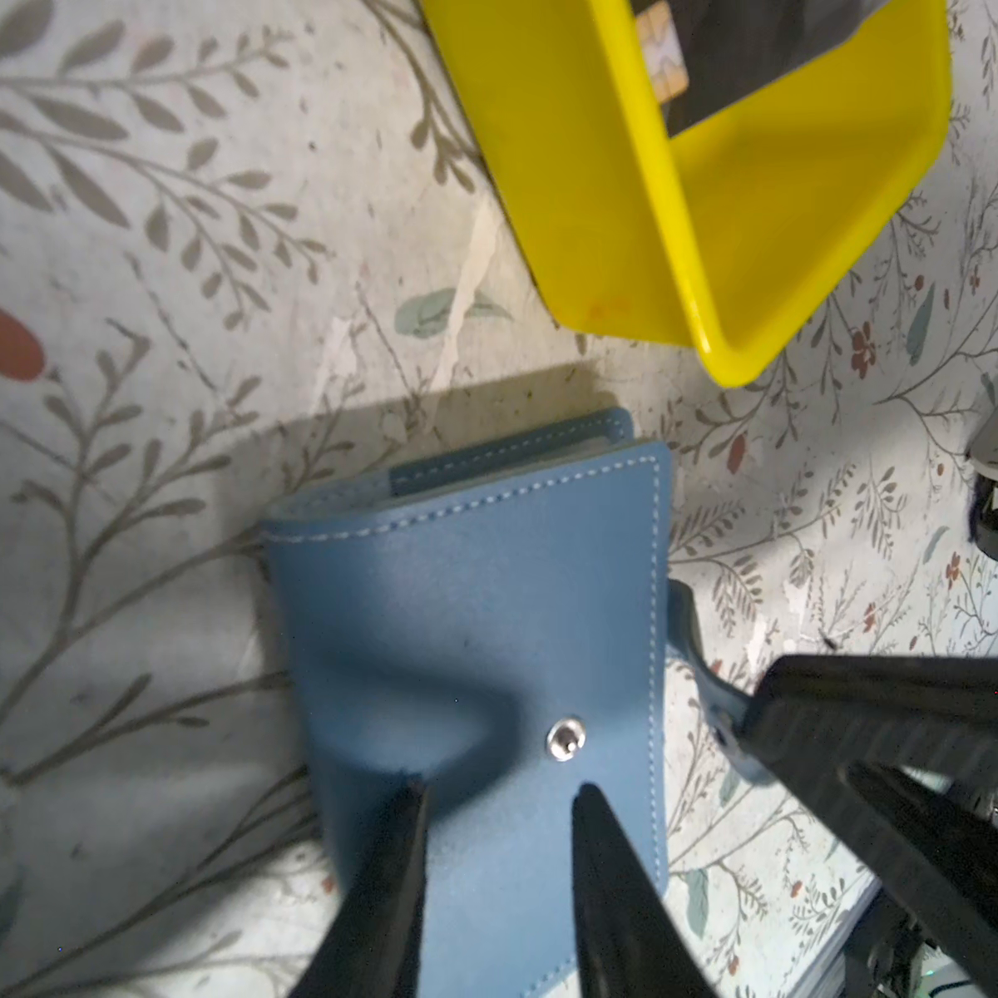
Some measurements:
gripper-frame offset to the dented cover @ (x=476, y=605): Left 0.003 m, then up 0.035 m, then forward 0.008 m.
